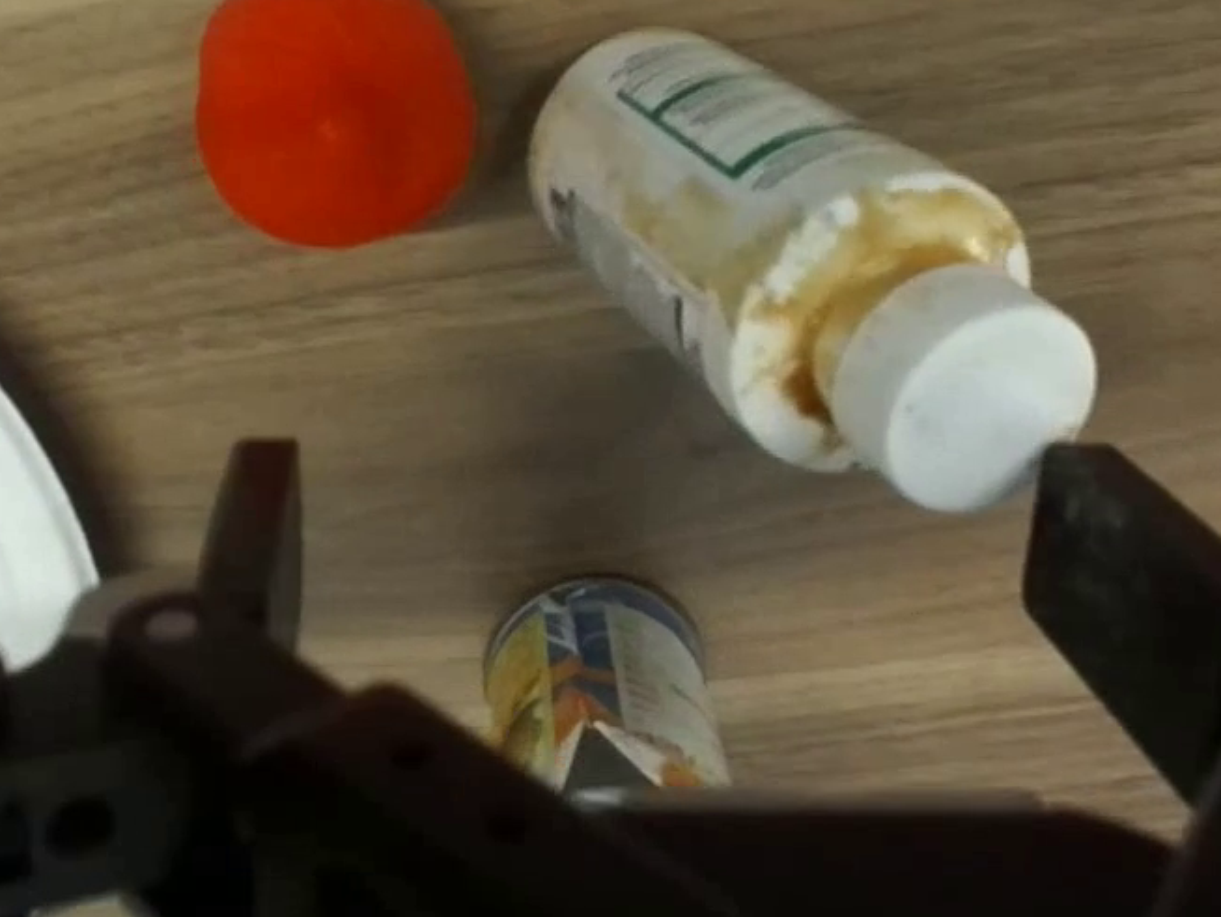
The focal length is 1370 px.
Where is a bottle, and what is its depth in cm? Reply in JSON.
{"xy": [816, 262], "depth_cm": 15.7}
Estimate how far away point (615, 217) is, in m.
0.195
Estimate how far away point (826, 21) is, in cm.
23.3
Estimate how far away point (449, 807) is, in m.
0.087
